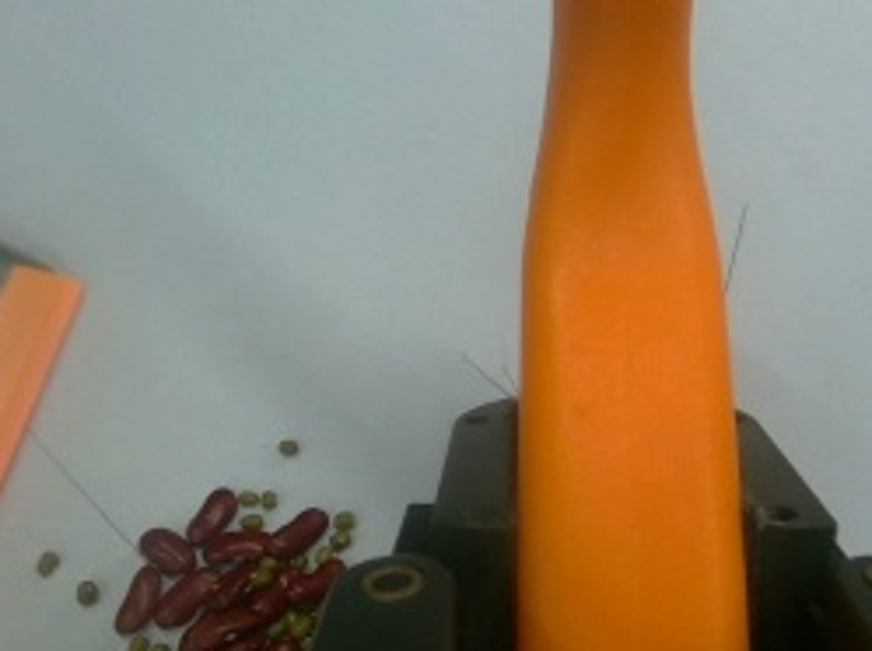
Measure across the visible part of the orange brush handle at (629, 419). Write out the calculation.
Actual span ≈ 2.3 cm
Edges: (520, 419), (733, 419)
Apparent span = 733 − 520 = 213 px
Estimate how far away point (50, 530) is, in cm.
18.0
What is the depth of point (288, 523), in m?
0.179
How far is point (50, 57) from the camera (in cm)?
24.5
